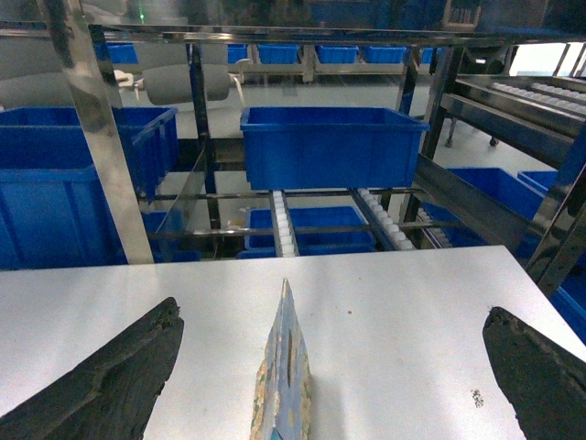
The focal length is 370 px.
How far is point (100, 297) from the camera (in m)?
0.474
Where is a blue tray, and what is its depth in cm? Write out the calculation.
Location: (383, 151)
Endpoints: (244, 148), (417, 148)
Size in pixels = 417 - 244 = 173 px
Physical size ≈ 43.6 cm
Distance from the camera = focal length × physical size / size in pixels = 370 × 43.6 / 173 = 93.2 cm
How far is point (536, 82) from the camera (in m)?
1.220
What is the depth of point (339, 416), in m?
0.358
